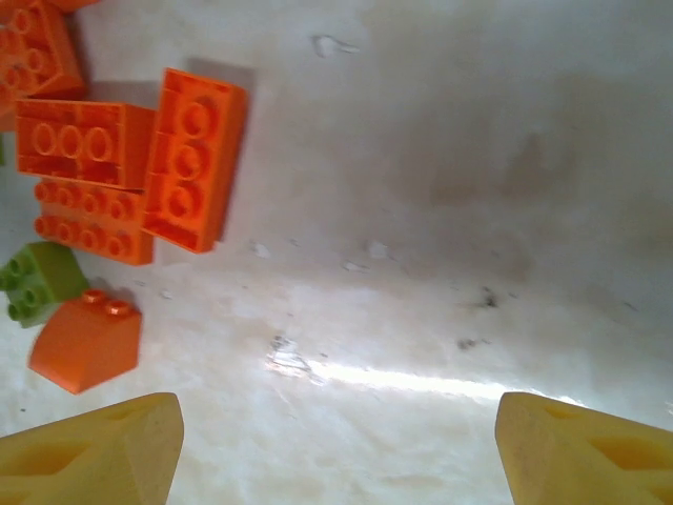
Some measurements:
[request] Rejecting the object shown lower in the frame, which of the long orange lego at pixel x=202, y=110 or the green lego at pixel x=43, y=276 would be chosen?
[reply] the long orange lego
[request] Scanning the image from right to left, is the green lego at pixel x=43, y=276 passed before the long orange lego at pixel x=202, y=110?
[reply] no
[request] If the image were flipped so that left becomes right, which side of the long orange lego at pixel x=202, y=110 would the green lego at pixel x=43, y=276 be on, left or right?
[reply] right
